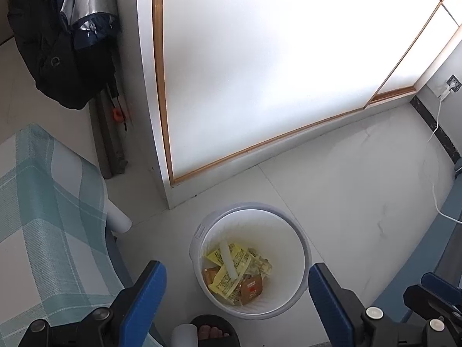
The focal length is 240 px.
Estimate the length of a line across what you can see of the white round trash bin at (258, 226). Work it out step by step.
True size ≈ 19.0 cm
Edges: (235, 204), (269, 318)
Size in pixels = √((269 - 235)² + (318 - 204)²) = 119 px
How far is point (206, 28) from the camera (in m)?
0.212
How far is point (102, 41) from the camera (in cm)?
26.6
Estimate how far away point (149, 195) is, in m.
0.605
